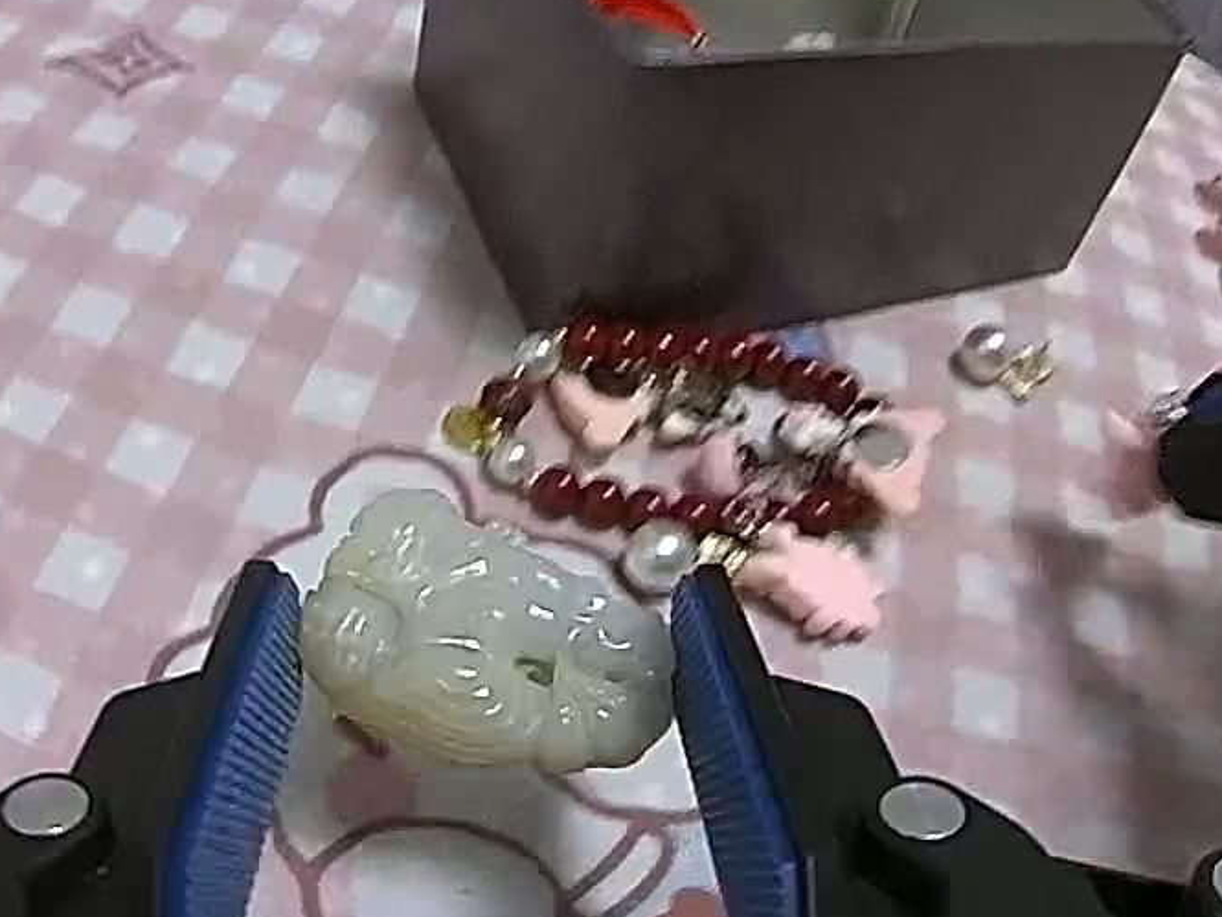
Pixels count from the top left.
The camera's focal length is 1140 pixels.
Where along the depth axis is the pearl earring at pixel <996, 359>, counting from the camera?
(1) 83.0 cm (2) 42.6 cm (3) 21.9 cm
(3) 21.9 cm
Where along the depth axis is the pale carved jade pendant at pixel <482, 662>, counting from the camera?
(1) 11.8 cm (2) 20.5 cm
(1) 11.8 cm
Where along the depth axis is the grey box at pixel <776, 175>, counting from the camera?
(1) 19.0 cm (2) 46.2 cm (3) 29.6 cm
(1) 19.0 cm
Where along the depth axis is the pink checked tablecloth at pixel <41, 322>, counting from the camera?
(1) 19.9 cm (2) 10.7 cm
(1) 19.9 cm
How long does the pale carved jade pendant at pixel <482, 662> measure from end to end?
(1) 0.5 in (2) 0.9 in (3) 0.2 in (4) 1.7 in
(4) 1.7 in
